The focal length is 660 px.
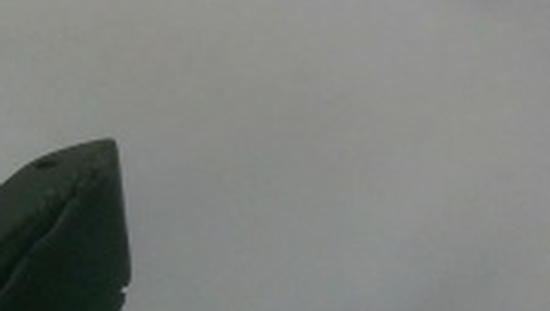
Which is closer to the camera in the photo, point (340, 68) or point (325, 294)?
point (325, 294)

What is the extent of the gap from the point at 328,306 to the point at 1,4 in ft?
0.491

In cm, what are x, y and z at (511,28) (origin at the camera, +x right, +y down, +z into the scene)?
(8.2, -4.4, 22.0)

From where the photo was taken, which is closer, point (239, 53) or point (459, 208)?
point (459, 208)

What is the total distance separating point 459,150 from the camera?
0.183 m

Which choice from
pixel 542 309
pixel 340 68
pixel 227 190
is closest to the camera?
pixel 542 309

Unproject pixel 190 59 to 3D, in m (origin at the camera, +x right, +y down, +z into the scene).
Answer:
(-0.025, -0.030, 0.206)

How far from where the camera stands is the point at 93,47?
0.210 meters

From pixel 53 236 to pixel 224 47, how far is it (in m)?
0.141

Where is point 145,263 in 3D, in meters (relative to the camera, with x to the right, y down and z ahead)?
(-0.030, 0.025, 0.159)

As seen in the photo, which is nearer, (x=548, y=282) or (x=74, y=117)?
(x=548, y=282)

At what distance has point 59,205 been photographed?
7.9 centimetres

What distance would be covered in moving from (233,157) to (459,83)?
0.075m

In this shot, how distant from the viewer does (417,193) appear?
17.3 cm

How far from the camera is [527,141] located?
185 millimetres

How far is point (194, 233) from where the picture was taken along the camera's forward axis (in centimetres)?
16.5

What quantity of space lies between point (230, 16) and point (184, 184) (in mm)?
72

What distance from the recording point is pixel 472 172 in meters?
0.178

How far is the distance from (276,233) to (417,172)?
43mm

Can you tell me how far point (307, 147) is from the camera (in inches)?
7.20

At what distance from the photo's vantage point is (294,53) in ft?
0.686

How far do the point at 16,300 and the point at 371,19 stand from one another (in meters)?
0.173

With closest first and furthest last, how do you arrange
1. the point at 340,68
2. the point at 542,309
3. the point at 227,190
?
1. the point at 542,309
2. the point at 227,190
3. the point at 340,68
